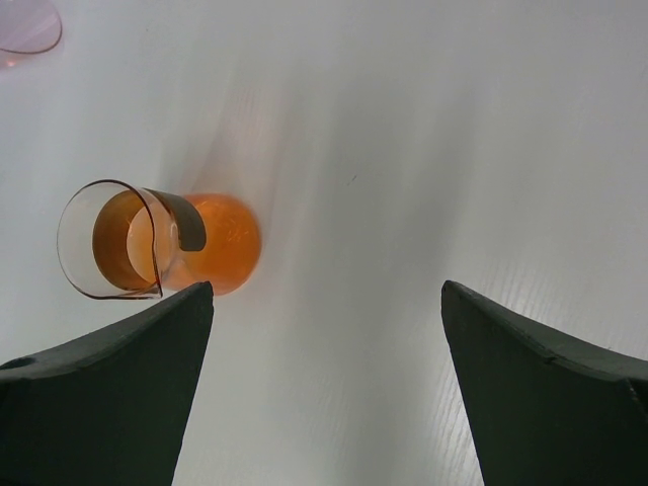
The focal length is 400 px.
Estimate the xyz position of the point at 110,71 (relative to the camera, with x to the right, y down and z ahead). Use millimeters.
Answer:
(-220, -176, 395)

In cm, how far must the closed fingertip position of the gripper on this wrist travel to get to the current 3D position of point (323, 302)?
18.3

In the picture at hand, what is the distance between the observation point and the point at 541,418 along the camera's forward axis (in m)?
0.079

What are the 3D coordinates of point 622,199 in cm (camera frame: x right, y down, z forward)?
(20.6, -3.2, 27.5)

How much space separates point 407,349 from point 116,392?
10.11 inches

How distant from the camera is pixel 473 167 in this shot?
302mm

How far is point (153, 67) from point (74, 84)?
3.84 inches

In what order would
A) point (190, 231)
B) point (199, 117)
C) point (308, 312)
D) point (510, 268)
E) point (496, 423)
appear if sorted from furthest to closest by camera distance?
point (199, 117)
point (308, 312)
point (510, 268)
point (190, 231)
point (496, 423)

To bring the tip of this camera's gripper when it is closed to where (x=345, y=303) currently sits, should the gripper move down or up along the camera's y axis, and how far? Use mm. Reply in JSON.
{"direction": "down", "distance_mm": 30}

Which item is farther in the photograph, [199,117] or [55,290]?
[55,290]

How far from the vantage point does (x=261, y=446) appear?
1.119ft

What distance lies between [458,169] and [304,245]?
0.451 ft

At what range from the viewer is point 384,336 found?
0.316 meters

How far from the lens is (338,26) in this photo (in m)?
0.333

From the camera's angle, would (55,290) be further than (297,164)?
Yes

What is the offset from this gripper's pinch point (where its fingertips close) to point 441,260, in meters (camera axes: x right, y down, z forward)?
(0.089, -0.005, 0.156)

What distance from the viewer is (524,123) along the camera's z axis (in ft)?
0.961

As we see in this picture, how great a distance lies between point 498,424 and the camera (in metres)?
0.100

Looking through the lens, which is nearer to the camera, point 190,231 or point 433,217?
point 190,231

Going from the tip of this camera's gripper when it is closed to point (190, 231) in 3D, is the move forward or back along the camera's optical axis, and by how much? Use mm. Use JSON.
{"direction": "forward", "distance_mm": 110}

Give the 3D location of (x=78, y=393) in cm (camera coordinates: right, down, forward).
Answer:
(-4.5, 2.7, 7.0)

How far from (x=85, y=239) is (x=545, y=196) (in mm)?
316

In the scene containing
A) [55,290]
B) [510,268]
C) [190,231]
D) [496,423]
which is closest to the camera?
[496,423]

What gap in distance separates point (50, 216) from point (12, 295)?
9.8 cm

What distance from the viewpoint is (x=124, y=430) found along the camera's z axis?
0.086 meters

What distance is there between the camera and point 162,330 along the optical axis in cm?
10.5

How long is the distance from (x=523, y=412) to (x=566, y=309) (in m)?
0.234
